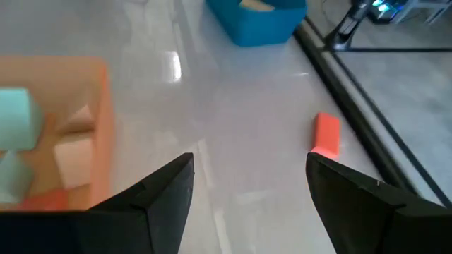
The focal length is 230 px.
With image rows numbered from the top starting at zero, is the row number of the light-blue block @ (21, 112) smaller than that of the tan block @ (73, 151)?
yes

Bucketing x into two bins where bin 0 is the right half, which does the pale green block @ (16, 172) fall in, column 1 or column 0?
column 1

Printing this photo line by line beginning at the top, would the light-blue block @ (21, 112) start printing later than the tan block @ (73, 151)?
no

